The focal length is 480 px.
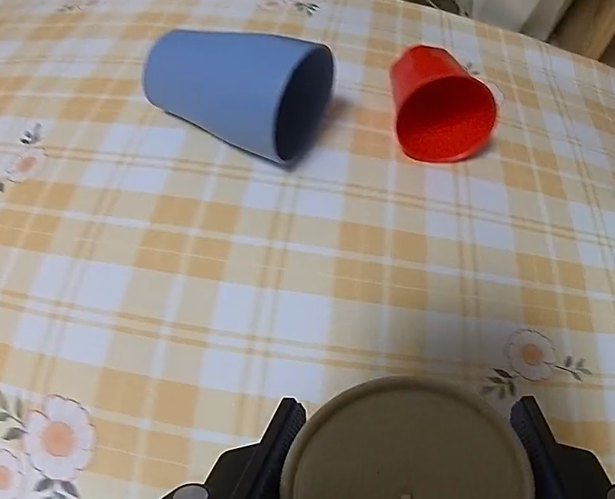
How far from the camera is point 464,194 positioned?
289 millimetres

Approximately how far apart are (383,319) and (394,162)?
4.46 inches

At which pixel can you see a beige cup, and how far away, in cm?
(406, 497), 8.2 cm

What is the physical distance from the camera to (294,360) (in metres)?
0.22

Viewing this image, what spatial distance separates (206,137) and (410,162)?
0.435ft

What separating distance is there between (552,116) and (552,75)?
78mm

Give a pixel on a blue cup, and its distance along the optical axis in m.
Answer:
(244, 103), 0.242 m

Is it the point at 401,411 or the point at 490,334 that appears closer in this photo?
the point at 401,411

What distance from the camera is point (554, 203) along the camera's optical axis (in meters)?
0.29

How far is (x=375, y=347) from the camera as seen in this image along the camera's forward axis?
0.23m

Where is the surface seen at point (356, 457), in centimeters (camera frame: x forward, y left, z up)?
(8.8, -0.9, -4.1)

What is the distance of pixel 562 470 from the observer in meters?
0.08

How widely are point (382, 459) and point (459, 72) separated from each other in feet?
0.80

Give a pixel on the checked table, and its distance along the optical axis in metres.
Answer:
(101, 265), 0.239 metres

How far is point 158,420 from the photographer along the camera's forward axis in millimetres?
197

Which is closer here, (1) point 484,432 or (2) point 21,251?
(1) point 484,432

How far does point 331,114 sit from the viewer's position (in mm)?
319

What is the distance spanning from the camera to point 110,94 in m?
0.32

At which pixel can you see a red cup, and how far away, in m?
(444, 111), 0.312 m

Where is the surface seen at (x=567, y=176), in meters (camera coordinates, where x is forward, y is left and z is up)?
(0.314, -0.191, 0.058)

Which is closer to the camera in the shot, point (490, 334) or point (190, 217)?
point (490, 334)
